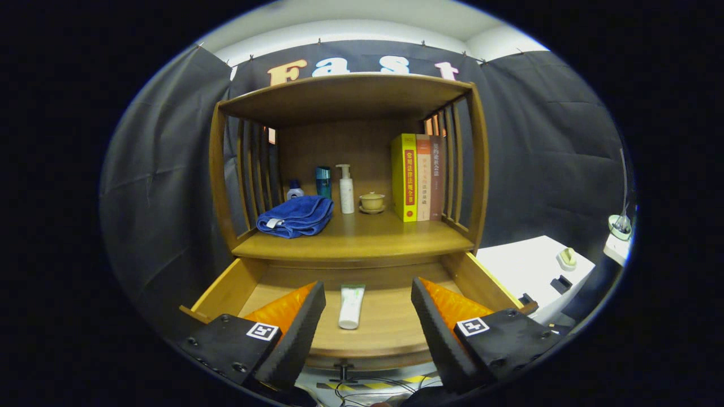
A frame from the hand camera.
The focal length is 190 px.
Distance from point x=525, y=232 to point x=423, y=100, in cm? Answer: 125.1 cm
closer one? point x=423, y=100 / point x=525, y=232 Answer: Point x=423, y=100
whats closer to the camera point x=434, y=252 or point x=255, y=328 Answer: Point x=255, y=328
Depth reading at point x=293, y=95, in cm? Answer: 32.2 cm
